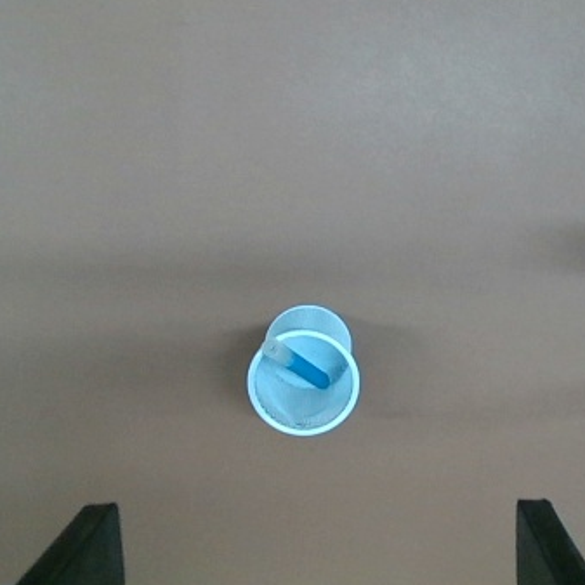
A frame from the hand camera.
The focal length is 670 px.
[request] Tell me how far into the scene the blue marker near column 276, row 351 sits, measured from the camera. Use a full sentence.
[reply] The depth at the blue marker near column 276, row 351 is 58.7 cm.
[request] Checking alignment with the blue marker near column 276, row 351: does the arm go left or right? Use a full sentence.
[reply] To grasp the blue marker near column 276, row 351, the jaws have to slide left.
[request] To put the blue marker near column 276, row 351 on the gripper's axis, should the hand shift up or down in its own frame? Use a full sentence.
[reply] In the end effector's frame, pointing straight at the blue marker near column 276, row 351 requires the gripper to move down.
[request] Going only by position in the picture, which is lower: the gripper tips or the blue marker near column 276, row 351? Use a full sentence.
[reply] The gripper tips are lower in the picture.
